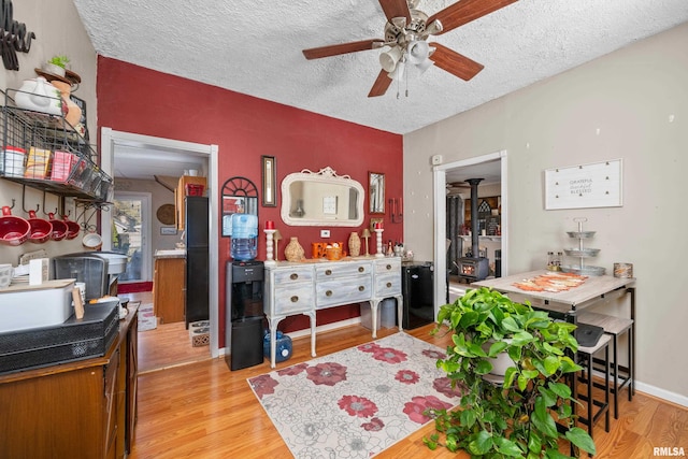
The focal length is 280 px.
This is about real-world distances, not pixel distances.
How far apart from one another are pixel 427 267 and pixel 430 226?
56 cm

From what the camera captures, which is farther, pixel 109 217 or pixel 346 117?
pixel 346 117

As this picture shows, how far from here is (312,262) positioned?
116 inches

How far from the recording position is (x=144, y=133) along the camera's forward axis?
244 centimetres

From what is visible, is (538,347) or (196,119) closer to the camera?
(538,347)

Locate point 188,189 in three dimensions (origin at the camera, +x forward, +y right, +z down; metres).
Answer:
(3.65, -2.03, -0.52)

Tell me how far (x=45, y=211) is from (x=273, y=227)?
1.69m

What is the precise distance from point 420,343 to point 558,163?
2.22 meters

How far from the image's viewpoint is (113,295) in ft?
5.88

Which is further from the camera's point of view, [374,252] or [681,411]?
[374,252]

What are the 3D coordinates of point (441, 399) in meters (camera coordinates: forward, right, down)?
(2.05, 0.71, 1.24)

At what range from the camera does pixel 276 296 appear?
260 cm

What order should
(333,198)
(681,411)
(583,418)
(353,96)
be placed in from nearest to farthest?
(583,418) < (681,411) < (353,96) < (333,198)

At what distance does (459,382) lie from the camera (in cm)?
158

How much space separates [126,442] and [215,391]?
0.71 m

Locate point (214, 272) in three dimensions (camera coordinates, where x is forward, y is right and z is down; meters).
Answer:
(2.74, -1.27, 0.42)

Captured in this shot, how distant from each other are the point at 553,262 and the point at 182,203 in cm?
442

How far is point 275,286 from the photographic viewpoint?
260 cm

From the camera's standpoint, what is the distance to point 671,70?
2.01 meters

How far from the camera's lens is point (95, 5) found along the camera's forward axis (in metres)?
1.75

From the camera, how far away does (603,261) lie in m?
2.33

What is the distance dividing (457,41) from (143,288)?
6.96 meters

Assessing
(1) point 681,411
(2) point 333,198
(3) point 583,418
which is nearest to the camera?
(3) point 583,418
